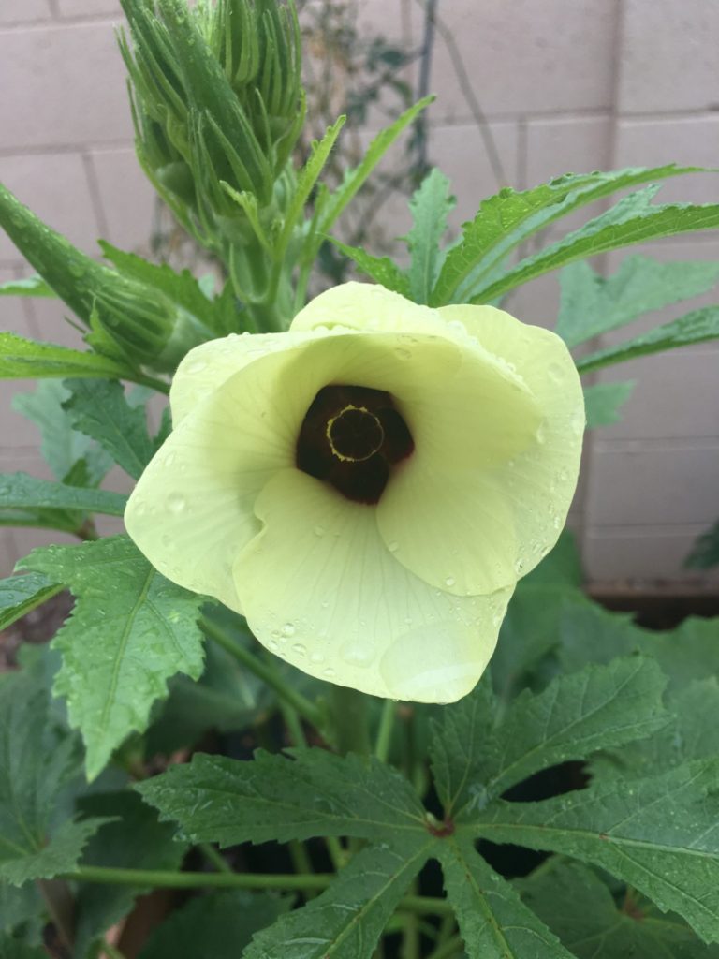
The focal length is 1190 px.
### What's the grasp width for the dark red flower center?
22 millimeters

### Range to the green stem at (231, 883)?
266 millimeters

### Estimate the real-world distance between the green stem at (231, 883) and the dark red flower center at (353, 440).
107 millimeters

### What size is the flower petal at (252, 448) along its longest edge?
53 millimeters

